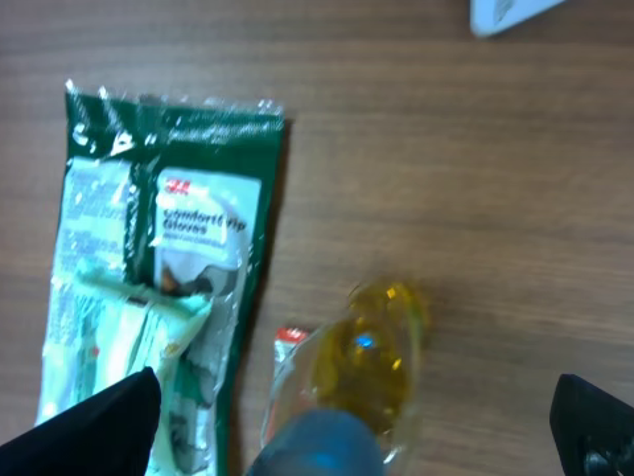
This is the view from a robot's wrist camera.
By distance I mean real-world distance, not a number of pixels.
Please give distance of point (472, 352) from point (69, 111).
11.0 inches
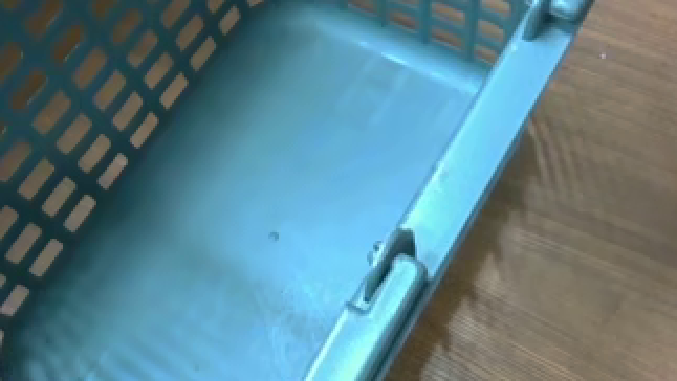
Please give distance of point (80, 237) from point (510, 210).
11.7 inches
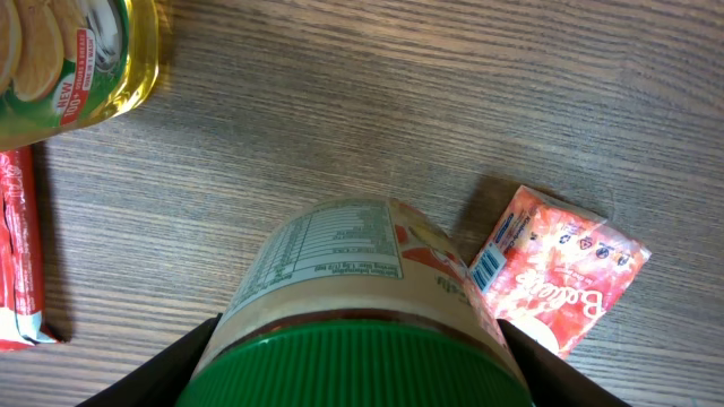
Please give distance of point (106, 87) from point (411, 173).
4.5 inches
